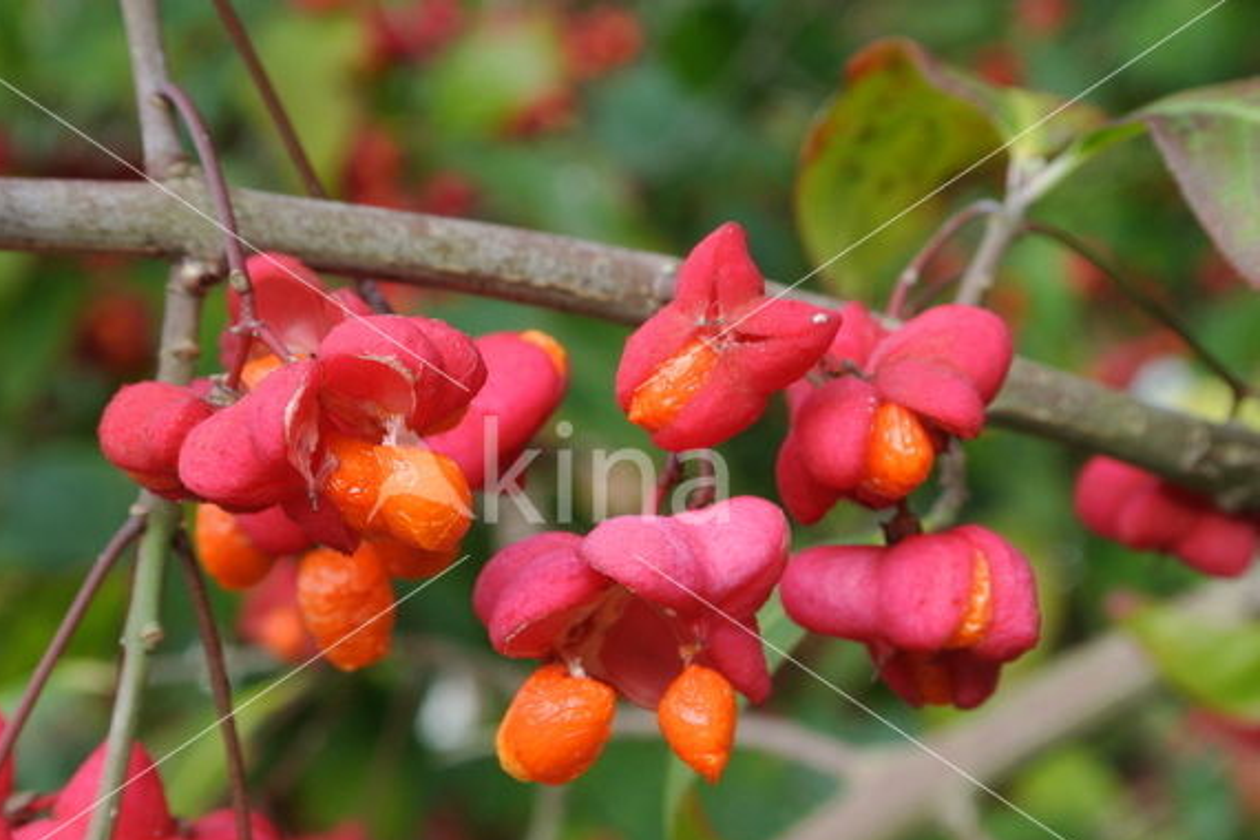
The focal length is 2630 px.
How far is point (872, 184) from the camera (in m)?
0.180
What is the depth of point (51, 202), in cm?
12.6
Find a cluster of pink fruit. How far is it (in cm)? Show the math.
Position in the image: (737, 547)
Edge pixels: (502, 741), (1006, 330)
Apparent size = √((1006 - 502)² + (741 - 330)²) = 650 px
Actual size ≈ 3.0 cm
Distance = focal length · actual size / apparent size = 2630 · 3.0 / 650 = 12.1 cm
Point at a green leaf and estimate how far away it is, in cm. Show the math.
Position in the image: (916, 155)
Edge pixels: (801, 217), (1079, 102)
Apparent size = √((1079 - 801)² + (217 - 102)²) = 301 px
Actual size ≈ 2.0 cm
Distance = focal length · actual size / apparent size = 2630 · 2.0 / 301 = 17.5 cm
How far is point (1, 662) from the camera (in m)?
0.209
